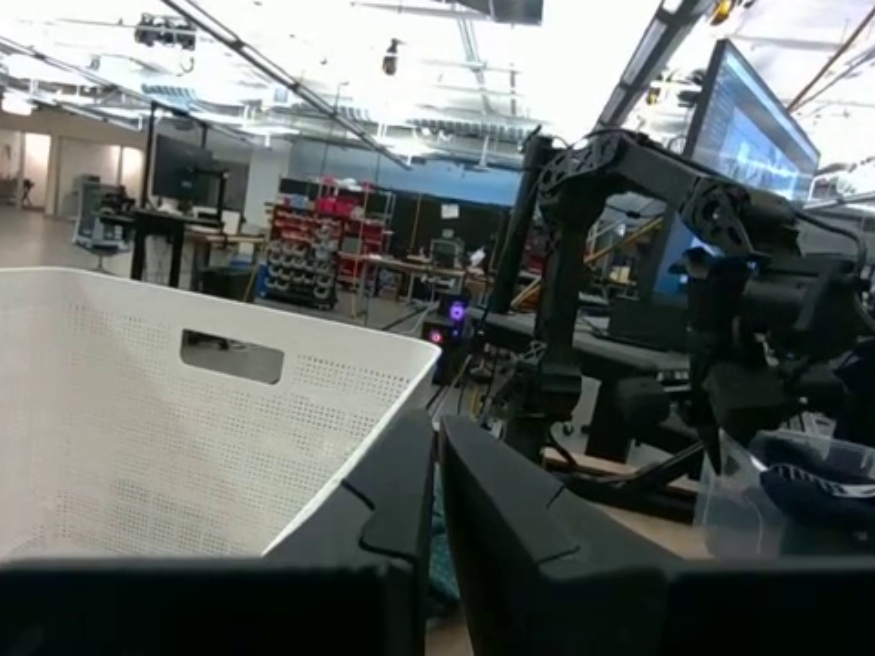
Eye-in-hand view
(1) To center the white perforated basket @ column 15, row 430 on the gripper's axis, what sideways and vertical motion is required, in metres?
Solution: Left: 0.261 m; down: 0.143 m.
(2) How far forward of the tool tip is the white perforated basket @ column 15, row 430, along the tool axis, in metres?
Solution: 0.254 m.
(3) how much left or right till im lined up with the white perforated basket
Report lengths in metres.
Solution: Left: 0.261 m.
